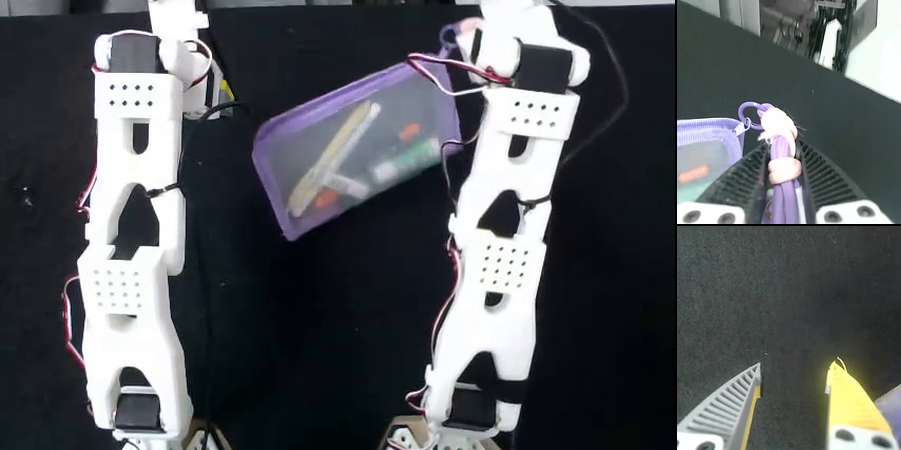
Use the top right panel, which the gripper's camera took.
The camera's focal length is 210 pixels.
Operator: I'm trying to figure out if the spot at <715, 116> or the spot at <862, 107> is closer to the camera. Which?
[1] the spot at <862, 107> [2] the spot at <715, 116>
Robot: 2
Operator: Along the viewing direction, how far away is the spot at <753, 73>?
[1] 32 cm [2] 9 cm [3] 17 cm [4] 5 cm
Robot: 1
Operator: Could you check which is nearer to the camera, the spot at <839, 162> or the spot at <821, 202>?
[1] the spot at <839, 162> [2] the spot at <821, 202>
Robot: 2
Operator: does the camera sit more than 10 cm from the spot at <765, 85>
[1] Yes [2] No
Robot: 1
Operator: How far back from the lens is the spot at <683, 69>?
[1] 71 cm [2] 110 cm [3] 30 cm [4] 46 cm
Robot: 3
